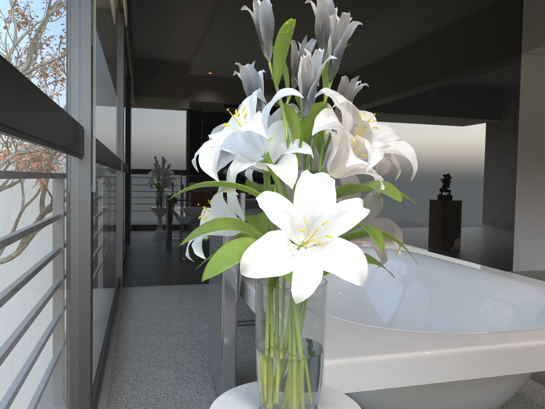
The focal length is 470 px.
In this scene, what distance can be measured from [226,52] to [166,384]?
9.61 ft

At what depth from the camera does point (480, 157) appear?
4899 millimetres

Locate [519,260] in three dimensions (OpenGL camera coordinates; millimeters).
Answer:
(2662, -657, -5094)

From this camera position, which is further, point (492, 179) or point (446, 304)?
point (492, 179)

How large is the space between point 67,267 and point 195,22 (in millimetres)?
2865

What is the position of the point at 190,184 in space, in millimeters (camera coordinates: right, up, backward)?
(-717, 133, -4116)

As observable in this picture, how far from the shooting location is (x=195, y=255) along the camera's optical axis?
4158 mm

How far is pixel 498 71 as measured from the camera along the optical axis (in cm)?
491

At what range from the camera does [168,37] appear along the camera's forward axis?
13.2 ft

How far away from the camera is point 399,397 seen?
5.17 feet

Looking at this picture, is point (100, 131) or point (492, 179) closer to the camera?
point (100, 131)

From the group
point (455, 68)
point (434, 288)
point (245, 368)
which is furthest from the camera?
point (455, 68)

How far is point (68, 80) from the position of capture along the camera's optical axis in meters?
2.12

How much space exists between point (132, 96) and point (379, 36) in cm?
237

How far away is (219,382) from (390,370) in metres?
1.00

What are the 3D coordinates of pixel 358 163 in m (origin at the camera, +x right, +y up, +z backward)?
(0.13, 0.06, -0.73)

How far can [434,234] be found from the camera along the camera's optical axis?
189 inches

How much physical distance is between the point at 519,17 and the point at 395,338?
191 inches

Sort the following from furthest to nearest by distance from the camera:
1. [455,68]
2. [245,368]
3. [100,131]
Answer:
[455,68] → [100,131] → [245,368]

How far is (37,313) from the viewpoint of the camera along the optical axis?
6.64ft

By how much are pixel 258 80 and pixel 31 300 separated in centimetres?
76

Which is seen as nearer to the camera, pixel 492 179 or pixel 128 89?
pixel 128 89

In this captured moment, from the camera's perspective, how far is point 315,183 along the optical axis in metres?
0.77
